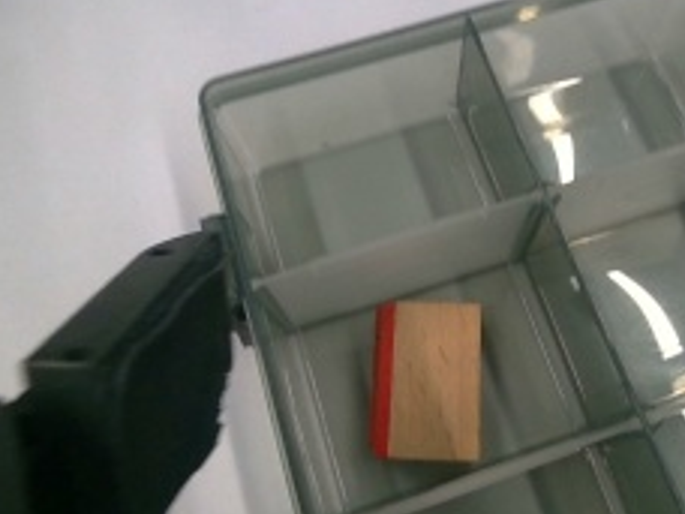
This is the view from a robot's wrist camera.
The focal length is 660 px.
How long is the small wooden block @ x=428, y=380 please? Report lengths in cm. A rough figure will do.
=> 4
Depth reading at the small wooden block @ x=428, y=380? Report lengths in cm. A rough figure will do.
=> 15
